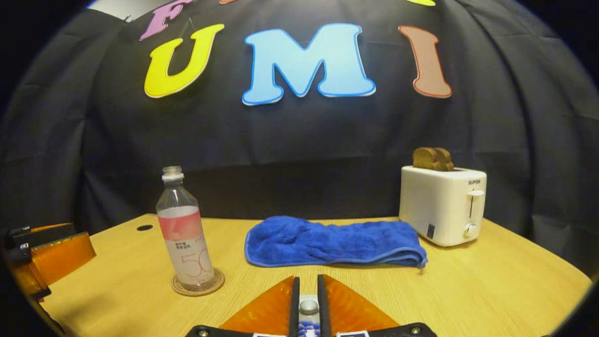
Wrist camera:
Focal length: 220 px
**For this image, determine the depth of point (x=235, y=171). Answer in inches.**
Point (x=235, y=171) sits about 23.6 in away.

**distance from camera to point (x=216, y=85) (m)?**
Depth: 0.585 m.

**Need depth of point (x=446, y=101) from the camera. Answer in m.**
Estimated at 0.542 m.

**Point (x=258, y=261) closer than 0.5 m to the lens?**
yes

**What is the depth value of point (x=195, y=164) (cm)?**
Approximately 60.1 cm.

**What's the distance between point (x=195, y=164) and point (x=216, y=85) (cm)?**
roughly 28.8 cm

